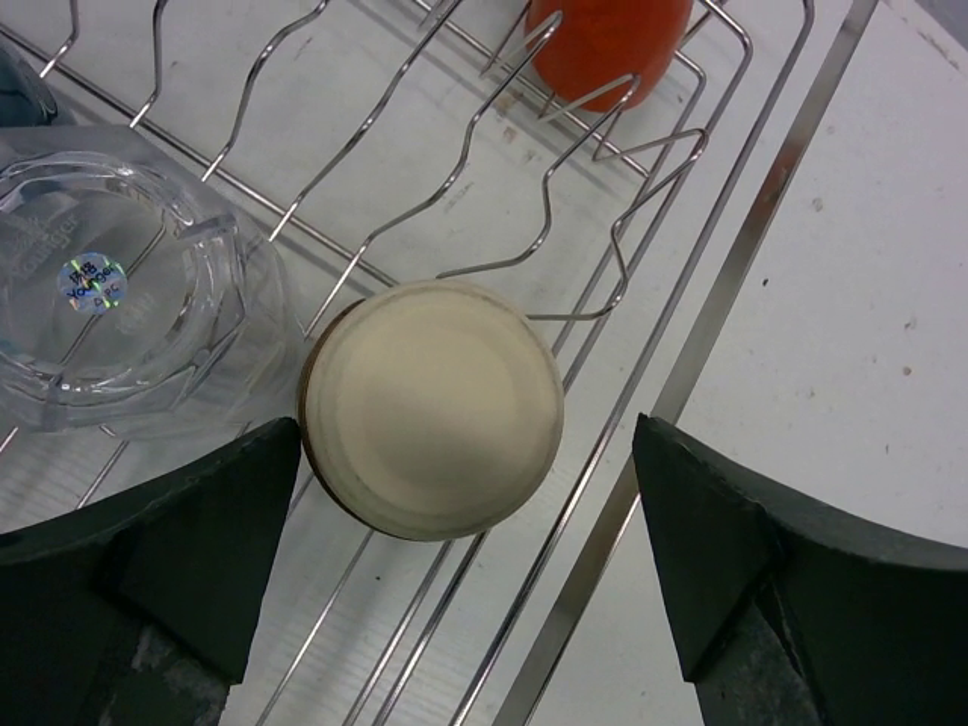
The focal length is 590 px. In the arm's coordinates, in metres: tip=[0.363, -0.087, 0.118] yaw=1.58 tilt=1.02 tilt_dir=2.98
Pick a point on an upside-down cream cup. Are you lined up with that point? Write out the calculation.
Upside-down cream cup: pixel (434, 410)
Where the gripper would land if lowered straight down: (461, 465)
Gap right in the picture ≈ -0.008 m
Gap up in the picture ≈ 0.013 m
Picture right, in the arm's axes = (cos(yaw), sin(yaw)) = (cos(1.58), sin(1.58)) = (-0.009, 1.000)
Picture up, in the arm's axes = (-sin(yaw), cos(yaw)) = (-1.000, -0.009)
Move = gap right × picture right + gap up × picture up = -0.008 × (-0.009, 1.000) + 0.013 × (-1.000, -0.009) = (-0.013, -0.008) m
Goal = tip + move = (0.363, -0.087) + (-0.013, -0.008) = (0.350, -0.095) m
Distance to move = √((-0.013)² + (-0.008)²) = 0.015 m
Lined up (within 0.02 m)? 0.015 < 0.02, so yes
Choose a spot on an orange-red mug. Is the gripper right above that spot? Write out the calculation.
Orange-red mug: pixel (605, 37)
Where the gripper would land if lowered straight down: (461, 465)
Gap right in the picture ≈ 0.062 m
Gap up in the picture ≈ 0.160 m
Picture right, in the arm's axes = (cos(yaw), sin(yaw)) = (cos(1.58), sin(1.58)) = (-0.009, 1.000)
Picture up, in the arm's axes = (-sin(yaw), cos(yaw)) = (-1.000, -0.009)
Move = gap right × picture right + gap up × picture up = 0.062 × (-0.009, 1.000) + 0.160 × (-1.000, -0.009) = (-0.161, 0.061) m
Goal = tip + move = (0.363, -0.087) + (-0.161, 0.061) = (0.202, -0.026) m
Distance to move = √((-0.161)² + 0.061²) = 0.172 m
Lined up (within 0.02 m)? 0.172 ≥ 0.02, so no
